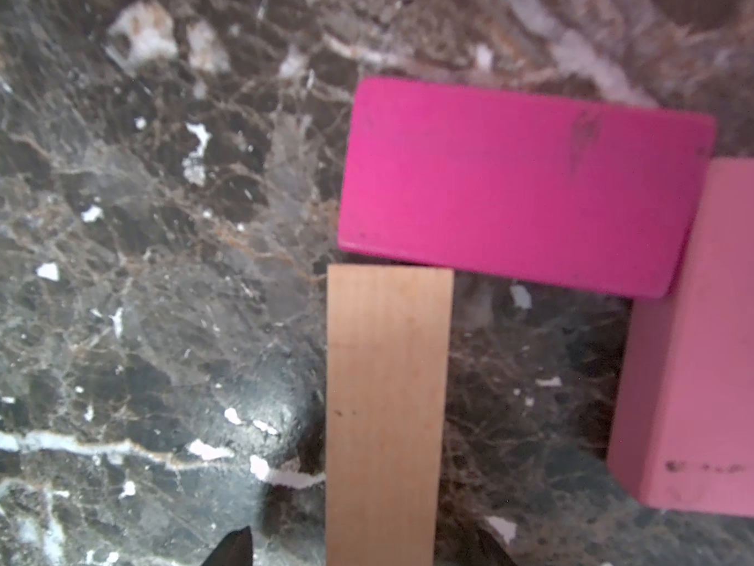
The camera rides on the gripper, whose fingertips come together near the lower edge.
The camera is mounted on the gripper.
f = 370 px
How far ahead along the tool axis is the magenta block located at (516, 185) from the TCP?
0.7 centimeters
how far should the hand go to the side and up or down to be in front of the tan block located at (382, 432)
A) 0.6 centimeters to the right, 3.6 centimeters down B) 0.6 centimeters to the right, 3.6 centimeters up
B
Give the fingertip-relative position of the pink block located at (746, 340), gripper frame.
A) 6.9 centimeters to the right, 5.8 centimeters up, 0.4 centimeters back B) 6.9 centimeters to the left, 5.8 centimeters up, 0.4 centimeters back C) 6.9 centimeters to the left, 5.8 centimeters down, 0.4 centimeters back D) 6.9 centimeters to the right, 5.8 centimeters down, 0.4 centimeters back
A
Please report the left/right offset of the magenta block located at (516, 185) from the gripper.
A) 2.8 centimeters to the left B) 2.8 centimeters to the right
B
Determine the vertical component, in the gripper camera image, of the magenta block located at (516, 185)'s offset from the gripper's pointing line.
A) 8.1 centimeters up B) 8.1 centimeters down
A
